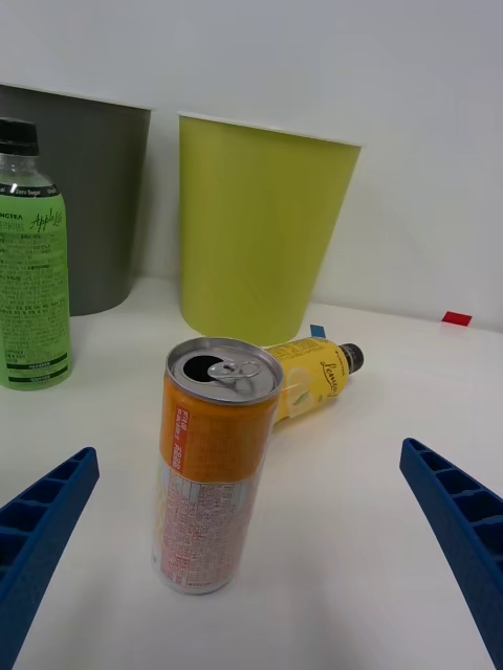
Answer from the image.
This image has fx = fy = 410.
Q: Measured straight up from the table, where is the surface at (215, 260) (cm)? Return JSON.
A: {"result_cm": 9.6}
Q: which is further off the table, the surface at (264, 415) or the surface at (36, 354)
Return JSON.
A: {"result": "surface at (264, 415)"}
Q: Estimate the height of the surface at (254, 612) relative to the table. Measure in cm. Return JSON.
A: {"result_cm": 0.0}
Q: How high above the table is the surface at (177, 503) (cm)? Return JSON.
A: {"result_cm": 7.1}
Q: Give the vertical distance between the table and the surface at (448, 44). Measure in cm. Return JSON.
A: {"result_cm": 34.8}
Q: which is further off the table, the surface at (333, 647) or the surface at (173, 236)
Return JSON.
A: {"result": "surface at (173, 236)"}
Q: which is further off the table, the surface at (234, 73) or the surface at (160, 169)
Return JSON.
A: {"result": "surface at (234, 73)"}
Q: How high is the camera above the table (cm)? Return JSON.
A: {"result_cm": 23.0}
